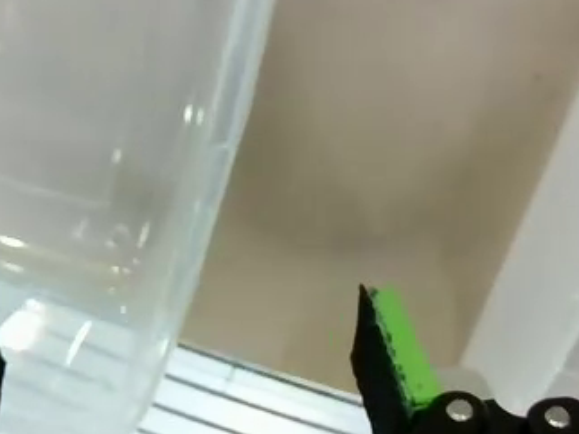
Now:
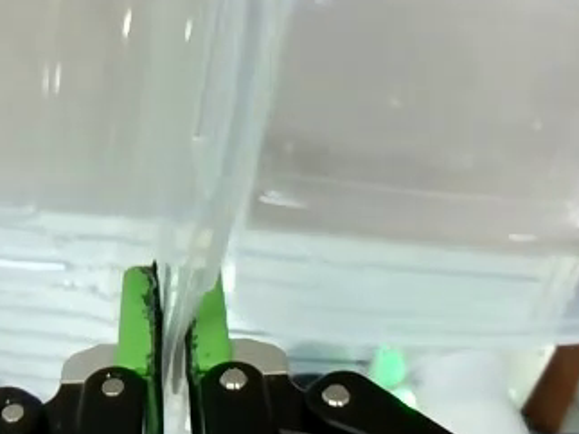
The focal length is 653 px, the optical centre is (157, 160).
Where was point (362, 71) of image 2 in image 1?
out of view
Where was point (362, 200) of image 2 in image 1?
out of view
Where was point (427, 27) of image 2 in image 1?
out of view
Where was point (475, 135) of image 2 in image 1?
out of view
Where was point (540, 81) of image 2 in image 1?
out of view
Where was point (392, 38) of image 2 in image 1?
out of view
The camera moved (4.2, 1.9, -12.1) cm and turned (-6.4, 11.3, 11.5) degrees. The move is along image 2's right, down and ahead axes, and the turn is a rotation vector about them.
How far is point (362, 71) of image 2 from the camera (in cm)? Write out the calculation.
Same point in image 1: out of view, so can't triangulate
Estimated depth ≈ 37.0 cm
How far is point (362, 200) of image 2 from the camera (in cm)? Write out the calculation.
Same point in image 1: out of view, so can't triangulate
Estimated depth ≈ 40.5 cm
